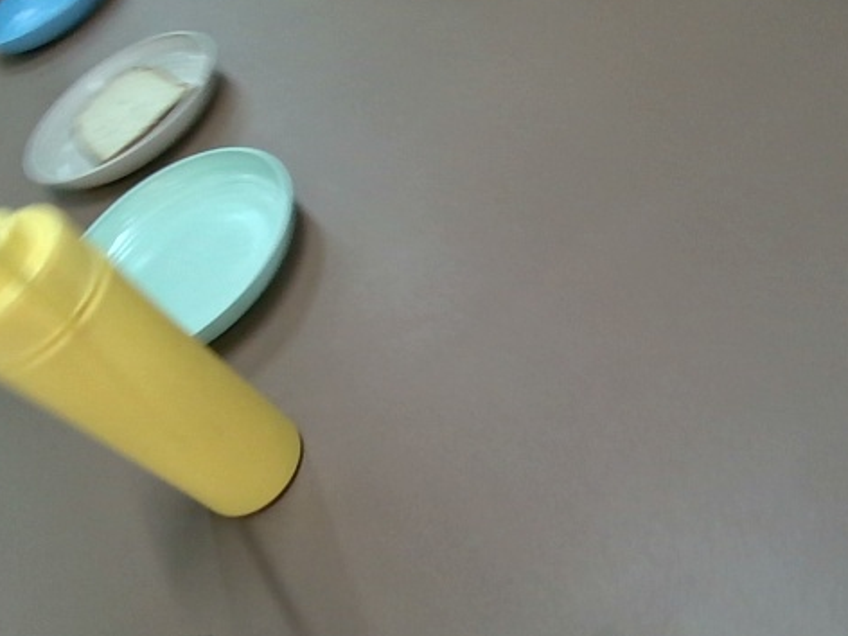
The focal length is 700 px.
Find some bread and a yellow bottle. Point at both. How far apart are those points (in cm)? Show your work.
Bread: pixel (139, 97), depth ≈ 63.7 cm
Yellow bottle: pixel (27, 300), depth ≈ 23.7 cm
Offset across the image ≈ 29.4 cm
Depth offset = 63.7 − 23.7 = 40.0 cm
Straight-line distance = √(offset across the image² + depth offset²) = √(29.4² + 40.0²) = 49.6 cm
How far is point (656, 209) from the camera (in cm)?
37.4
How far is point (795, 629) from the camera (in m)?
0.250
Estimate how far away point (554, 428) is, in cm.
32.7
